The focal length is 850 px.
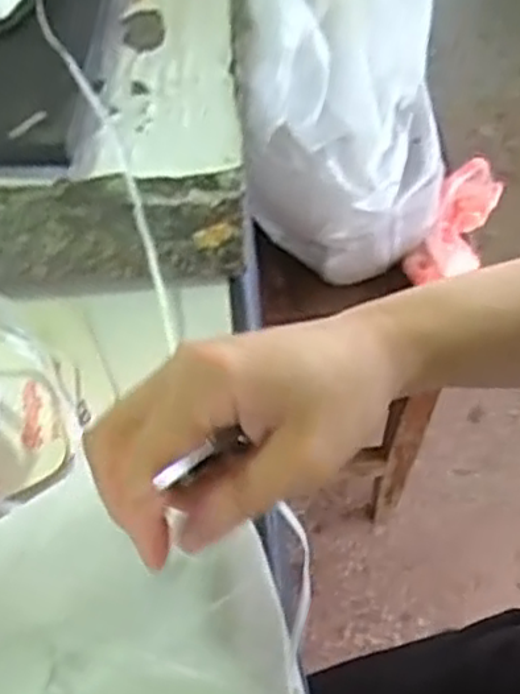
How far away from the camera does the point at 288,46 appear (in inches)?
23.89

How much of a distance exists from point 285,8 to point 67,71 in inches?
6.57

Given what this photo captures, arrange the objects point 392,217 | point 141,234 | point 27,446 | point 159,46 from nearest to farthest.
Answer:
point 27,446 < point 141,234 < point 159,46 < point 392,217

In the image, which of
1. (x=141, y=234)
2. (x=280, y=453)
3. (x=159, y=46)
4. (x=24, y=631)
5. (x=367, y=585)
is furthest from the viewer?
(x=367, y=585)

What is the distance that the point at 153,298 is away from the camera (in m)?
0.487

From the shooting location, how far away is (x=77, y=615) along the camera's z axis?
0.354 metres

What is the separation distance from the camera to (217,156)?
53.2 centimetres

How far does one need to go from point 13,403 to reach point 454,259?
1.612 feet

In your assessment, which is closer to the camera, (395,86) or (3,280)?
(3,280)

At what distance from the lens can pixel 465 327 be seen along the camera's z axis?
1.084ft

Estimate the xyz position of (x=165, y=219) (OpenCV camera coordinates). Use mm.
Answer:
(-53, -69, 499)

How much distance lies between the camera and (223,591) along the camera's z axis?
365 mm

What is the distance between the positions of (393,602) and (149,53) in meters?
0.808

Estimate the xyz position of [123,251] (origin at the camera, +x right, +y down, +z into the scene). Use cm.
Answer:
(-7.6, -5.1, 49.2)

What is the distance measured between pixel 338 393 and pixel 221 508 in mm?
59

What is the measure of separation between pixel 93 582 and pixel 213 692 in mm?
71

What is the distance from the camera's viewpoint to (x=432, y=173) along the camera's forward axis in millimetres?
762

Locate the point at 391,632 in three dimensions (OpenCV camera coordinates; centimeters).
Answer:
(18.0, 38.9, 110.6)

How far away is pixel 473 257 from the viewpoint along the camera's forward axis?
820 millimetres

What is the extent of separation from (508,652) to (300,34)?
0.432 meters

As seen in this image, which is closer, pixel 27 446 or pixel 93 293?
pixel 27 446

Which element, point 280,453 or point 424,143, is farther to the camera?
point 424,143

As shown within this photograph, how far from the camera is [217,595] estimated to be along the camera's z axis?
363mm
